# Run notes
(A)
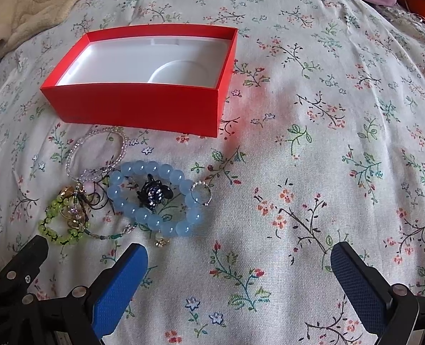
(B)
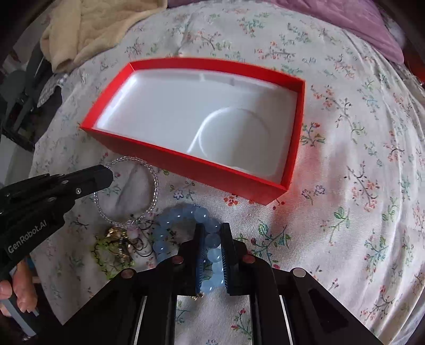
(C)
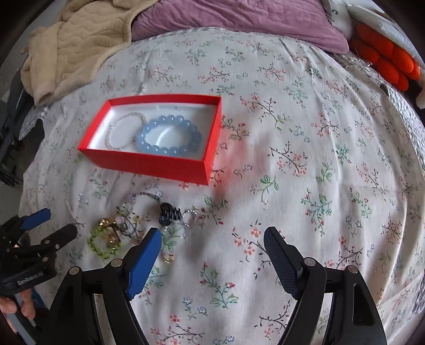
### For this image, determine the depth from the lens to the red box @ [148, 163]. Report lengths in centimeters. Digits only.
16.5

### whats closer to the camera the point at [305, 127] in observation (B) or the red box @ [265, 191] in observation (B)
red box @ [265, 191] in observation (B)

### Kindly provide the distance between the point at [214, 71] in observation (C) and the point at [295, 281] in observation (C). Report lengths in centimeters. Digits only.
33.6

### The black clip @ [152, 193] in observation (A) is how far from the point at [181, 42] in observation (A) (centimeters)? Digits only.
14.7

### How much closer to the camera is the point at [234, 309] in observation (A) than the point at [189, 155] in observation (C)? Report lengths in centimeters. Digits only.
4.5

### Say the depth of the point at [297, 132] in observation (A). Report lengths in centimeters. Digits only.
17.8

